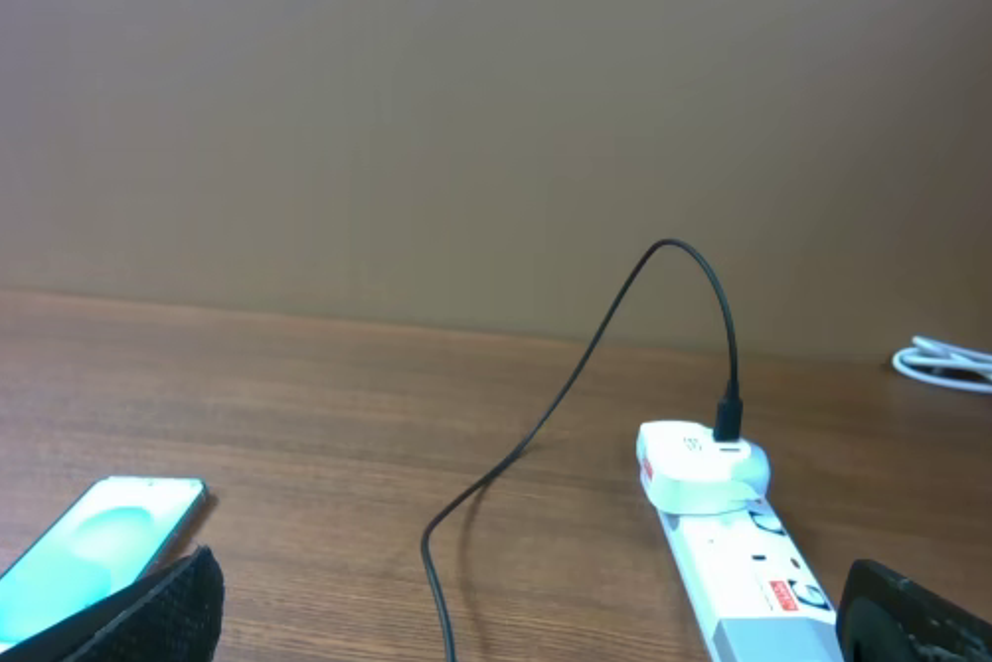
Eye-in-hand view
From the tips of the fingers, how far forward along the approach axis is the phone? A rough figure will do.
19 cm.
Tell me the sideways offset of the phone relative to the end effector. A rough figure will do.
Left 23 cm.
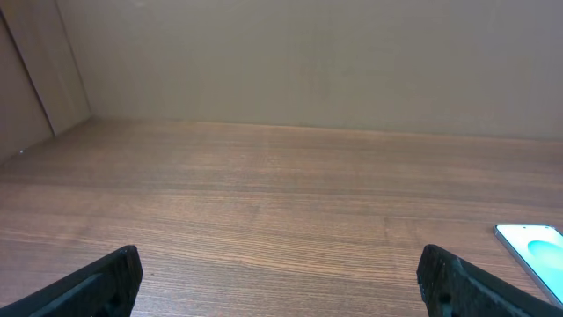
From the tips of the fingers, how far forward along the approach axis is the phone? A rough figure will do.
18 cm.
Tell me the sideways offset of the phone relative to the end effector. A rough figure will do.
Right 29 cm.
